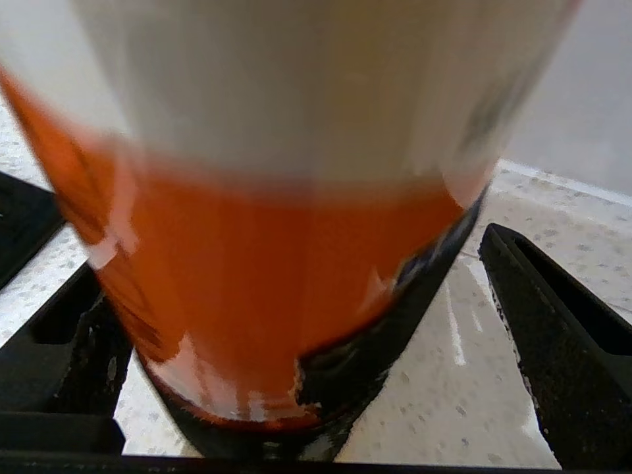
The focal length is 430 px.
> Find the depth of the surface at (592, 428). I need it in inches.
About 3.1 inches from the camera.
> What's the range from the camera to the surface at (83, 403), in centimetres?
7.1 centimetres, roughly.
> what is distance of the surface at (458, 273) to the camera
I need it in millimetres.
Depth: 169 millimetres.
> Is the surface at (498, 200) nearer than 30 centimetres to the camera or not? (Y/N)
Y
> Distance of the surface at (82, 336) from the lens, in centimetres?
It's roughly 7.4 centimetres from the lens.
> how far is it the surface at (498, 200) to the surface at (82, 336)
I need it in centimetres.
Looks like 17.0 centimetres.
